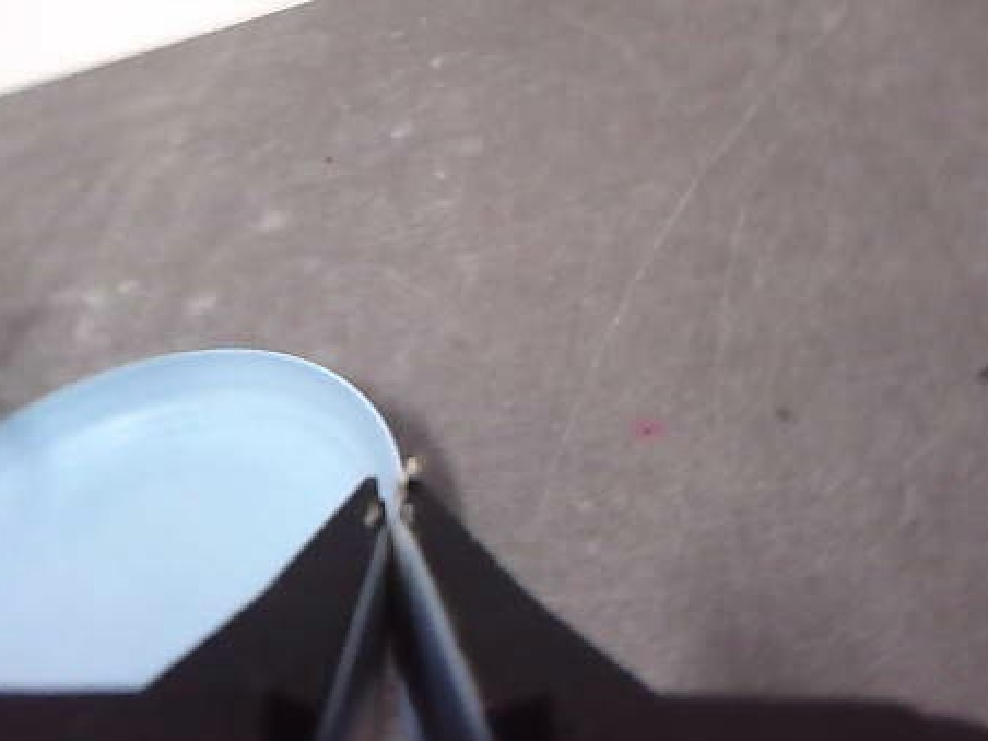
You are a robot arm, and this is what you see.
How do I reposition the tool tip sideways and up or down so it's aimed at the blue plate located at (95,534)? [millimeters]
Left by 97 mm; down by 113 mm
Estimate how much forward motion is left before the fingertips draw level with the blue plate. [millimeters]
Approximately 161 mm
